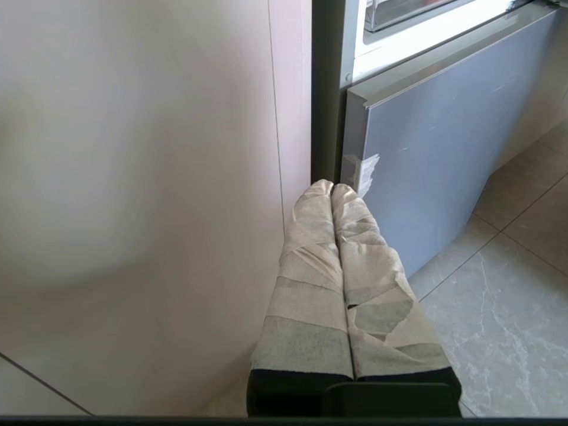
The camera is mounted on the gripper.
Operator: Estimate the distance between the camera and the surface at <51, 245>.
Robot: 45.6 cm
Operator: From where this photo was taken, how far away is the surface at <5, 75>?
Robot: 33.1 cm
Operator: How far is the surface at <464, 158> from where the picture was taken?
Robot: 90.4 cm
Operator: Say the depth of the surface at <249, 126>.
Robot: 54.3 cm
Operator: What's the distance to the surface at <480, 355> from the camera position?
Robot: 108.1 cm
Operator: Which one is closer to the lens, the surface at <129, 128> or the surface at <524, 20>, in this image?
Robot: The surface at <129, 128>
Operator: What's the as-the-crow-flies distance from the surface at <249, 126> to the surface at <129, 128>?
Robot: 16.8 cm
